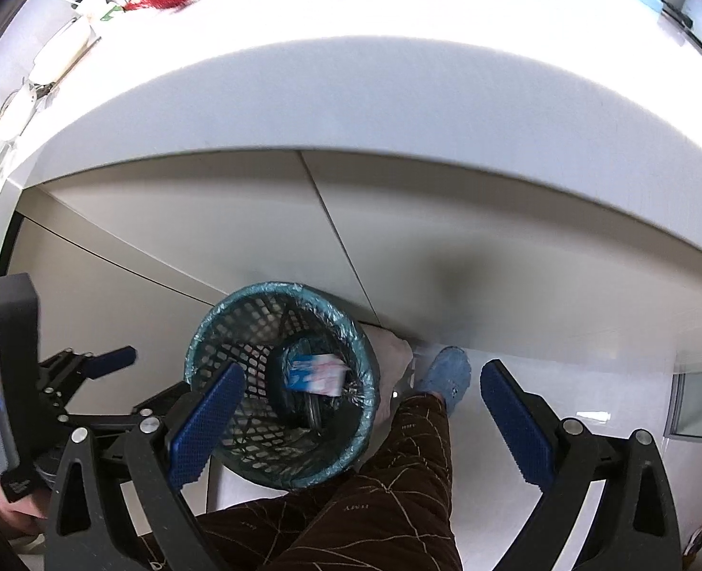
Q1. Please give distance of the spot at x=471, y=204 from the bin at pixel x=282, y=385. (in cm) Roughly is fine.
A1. Somewhere around 54 centimetres.

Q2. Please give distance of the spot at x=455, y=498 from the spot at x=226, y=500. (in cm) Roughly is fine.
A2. Somewhere around 74 centimetres.

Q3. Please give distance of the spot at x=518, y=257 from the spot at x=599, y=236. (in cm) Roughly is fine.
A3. Somewhere around 5 centimetres.

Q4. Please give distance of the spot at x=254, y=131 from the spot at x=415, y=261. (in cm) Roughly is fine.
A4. Somewhere around 15 centimetres.

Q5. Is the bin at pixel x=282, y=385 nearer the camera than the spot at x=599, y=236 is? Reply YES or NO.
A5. NO.

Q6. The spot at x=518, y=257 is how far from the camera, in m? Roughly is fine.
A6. The camera is 0.15 metres from the spot at x=518, y=257.

